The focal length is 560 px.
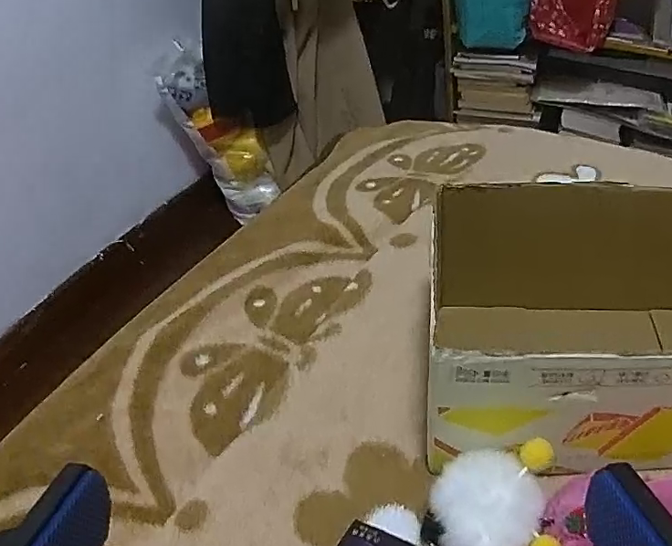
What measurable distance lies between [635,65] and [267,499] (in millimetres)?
1242

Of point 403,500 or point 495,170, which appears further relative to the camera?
point 495,170

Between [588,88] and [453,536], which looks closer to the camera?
[453,536]

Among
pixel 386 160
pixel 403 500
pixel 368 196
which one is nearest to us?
pixel 403 500

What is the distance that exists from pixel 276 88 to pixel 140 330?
87.6 cm

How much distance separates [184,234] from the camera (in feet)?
4.762

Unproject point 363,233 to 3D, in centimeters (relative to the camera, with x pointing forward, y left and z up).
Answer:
(54.6, -2.7, 3.9)

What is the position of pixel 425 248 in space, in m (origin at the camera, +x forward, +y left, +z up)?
(0.488, -0.077, 0.021)

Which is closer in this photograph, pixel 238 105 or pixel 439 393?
pixel 439 393

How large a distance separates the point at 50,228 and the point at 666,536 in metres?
1.256

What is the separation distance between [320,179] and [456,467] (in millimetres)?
459

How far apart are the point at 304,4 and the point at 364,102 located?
278 mm

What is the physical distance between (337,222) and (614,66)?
95.9 cm

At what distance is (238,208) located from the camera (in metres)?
1.414

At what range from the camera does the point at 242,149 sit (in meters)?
1.300

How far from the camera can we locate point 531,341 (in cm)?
38.4

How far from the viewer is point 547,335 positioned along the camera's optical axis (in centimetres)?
38.7

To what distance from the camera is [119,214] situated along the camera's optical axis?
50.50 inches

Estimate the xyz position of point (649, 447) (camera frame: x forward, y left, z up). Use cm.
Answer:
(27.5, -17.9, -9.8)

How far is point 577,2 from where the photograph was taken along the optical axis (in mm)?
981

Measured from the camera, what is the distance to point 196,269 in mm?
537

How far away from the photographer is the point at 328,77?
1261 millimetres

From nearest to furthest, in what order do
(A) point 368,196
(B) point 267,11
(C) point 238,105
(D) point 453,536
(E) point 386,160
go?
1. (D) point 453,536
2. (A) point 368,196
3. (E) point 386,160
4. (B) point 267,11
5. (C) point 238,105
